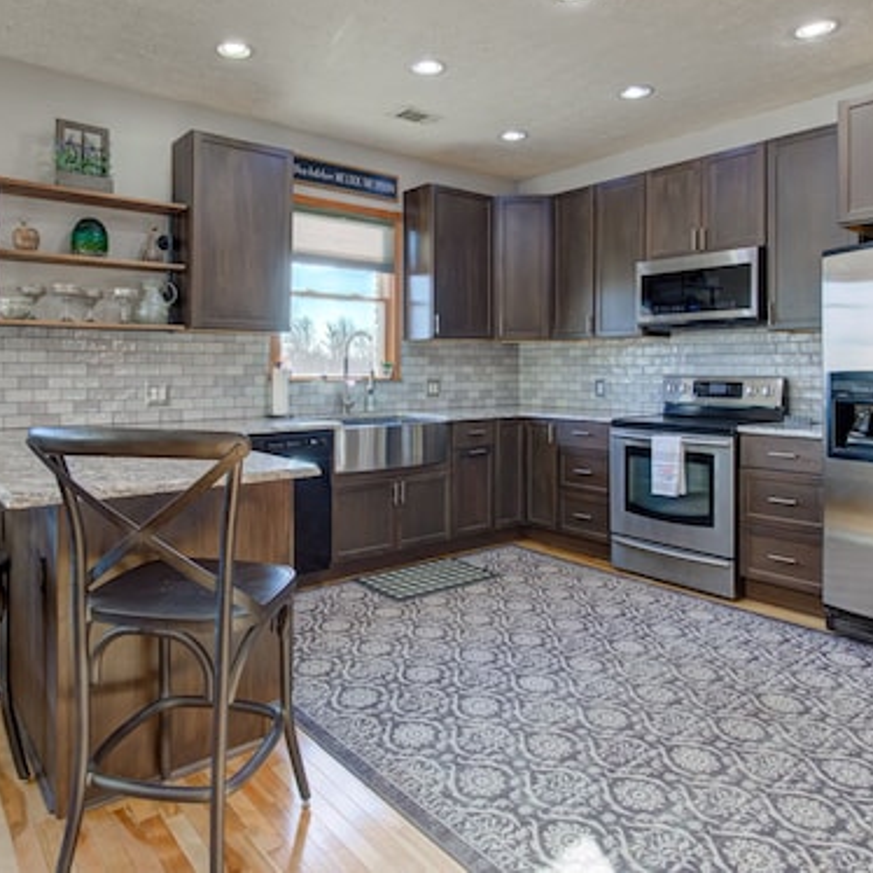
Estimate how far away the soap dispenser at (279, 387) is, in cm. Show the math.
Endpoints: (279, 364), (279, 416)
Real span ≈ 31.8 cm
Span in pixels = 416 - 364 = 52 px
Focal length ≈ 720 px
Depth = focal length · real span / span in pixels = 720 · 31.8 / 52 = 440.3 cm
